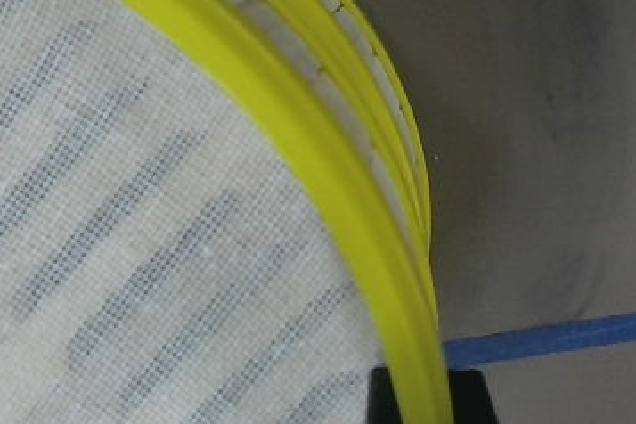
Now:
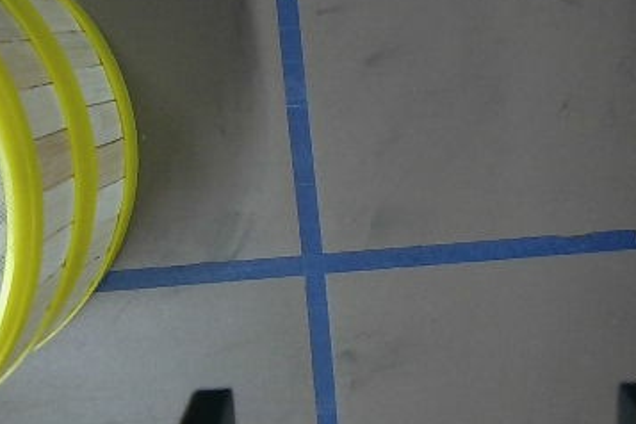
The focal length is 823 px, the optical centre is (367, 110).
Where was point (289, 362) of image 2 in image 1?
out of view
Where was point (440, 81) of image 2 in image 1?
out of view
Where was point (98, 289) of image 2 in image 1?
hidden
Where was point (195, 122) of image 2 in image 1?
[511, 125]
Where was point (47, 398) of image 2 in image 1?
out of view
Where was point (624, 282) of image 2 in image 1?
out of view
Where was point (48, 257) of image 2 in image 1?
out of view
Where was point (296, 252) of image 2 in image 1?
out of view
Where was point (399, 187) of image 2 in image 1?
out of view
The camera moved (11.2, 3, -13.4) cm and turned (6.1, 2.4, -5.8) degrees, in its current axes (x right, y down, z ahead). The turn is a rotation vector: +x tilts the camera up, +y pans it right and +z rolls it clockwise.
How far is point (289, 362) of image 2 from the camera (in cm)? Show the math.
Match in image 1: out of view, so can't triangulate
Depth by eye: about 39.7 cm
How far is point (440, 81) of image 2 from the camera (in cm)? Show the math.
Match in image 1: out of view, so can't triangulate
Depth by eye: about 38.0 cm
